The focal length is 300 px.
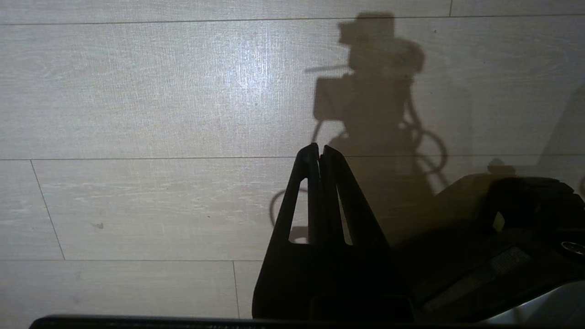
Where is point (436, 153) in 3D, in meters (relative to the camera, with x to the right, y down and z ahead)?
(0.221, -0.020, 0.461)

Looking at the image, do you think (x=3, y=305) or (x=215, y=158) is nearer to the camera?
(x=215, y=158)

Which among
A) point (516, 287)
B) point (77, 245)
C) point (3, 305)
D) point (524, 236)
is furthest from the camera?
point (3, 305)

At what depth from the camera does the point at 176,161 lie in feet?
1.544

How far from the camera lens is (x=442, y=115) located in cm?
44.1

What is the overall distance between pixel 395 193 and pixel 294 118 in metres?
0.206

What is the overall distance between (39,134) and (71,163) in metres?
0.062

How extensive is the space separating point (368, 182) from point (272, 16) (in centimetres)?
28.3

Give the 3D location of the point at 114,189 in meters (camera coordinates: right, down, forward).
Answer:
(-0.299, 0.038, 0.490)

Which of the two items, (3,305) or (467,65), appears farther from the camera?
(3,305)

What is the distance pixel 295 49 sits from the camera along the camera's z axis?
41.1 cm

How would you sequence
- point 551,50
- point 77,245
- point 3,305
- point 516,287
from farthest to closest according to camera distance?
1. point 3,305
2. point 77,245
3. point 551,50
4. point 516,287

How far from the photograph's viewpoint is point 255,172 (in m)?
0.474

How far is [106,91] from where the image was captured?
43.5 centimetres

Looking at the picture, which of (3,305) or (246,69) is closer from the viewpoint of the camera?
(246,69)

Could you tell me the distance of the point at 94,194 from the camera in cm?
49.6

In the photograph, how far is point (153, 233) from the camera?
51.8 centimetres

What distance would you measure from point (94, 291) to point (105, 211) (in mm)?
187

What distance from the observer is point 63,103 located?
0.443m

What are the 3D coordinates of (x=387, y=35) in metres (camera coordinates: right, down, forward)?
(0.127, -0.178, 0.404)

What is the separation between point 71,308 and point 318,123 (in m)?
0.612

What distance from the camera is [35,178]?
488mm

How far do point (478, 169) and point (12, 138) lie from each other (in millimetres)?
740
